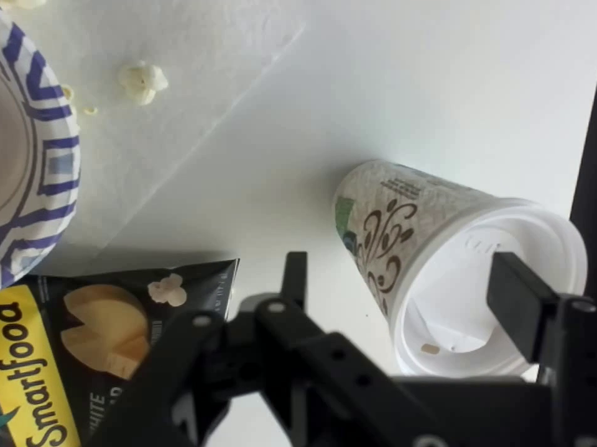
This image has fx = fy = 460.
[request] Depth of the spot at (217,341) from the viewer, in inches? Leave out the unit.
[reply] 4.2
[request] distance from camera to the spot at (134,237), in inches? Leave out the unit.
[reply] 10.1
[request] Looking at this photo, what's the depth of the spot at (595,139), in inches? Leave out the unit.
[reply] 25.8
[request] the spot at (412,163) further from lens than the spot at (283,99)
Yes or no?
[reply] Yes.
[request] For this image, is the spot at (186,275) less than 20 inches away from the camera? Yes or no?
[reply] Yes.
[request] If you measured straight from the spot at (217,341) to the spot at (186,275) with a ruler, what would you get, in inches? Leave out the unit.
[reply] 5.9
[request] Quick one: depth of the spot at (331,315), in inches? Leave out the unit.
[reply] 12.6
